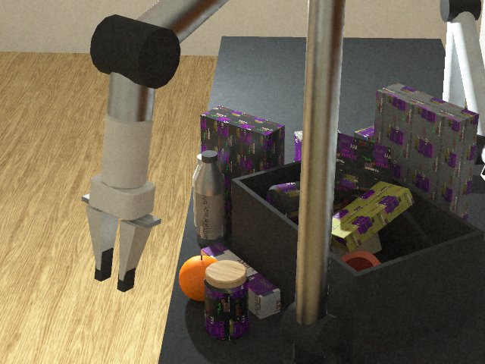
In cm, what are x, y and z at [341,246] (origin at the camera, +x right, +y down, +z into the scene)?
(16.7, 10.9, 173.1)

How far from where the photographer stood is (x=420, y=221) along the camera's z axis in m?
1.82

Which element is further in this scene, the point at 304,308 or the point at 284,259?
the point at 284,259

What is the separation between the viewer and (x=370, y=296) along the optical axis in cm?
161.0

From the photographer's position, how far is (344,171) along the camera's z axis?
178.1 cm

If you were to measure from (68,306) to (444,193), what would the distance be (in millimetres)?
1858

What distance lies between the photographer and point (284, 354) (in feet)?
5.33

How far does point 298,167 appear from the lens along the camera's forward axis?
1.93 m

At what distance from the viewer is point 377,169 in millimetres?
1837

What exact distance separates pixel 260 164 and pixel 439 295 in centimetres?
45.8

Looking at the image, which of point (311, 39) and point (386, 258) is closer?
point (311, 39)

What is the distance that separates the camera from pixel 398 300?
164.7 cm

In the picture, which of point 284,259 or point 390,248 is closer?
point 284,259

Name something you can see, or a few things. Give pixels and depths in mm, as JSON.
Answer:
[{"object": "jar", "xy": [226, 300], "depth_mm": 1669}, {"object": "bottle", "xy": [210, 202], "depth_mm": 1940}]

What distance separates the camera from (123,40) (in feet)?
3.46

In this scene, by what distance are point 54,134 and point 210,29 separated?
1.22 meters

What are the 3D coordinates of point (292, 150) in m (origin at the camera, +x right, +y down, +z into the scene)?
(0.114, -0.072, 2.363)

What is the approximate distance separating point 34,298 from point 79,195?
2.416 ft
